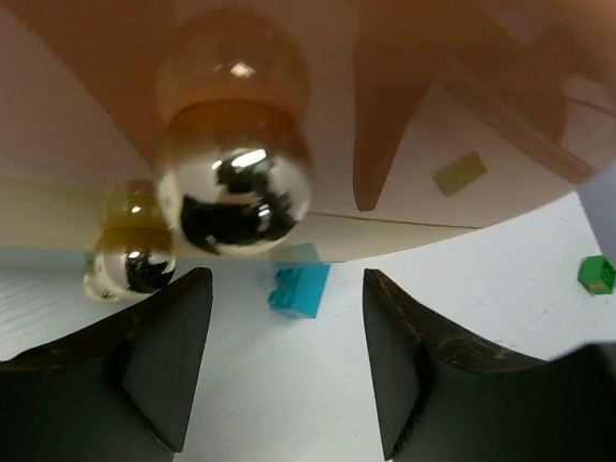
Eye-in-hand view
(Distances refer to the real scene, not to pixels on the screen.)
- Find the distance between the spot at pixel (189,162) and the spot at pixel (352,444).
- About 0.288 metres
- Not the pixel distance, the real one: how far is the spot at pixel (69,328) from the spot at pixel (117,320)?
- About 0.162 metres
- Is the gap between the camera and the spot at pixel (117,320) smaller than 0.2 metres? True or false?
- True
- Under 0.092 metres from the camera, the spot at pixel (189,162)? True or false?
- True
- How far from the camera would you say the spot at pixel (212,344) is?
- About 0.265 metres
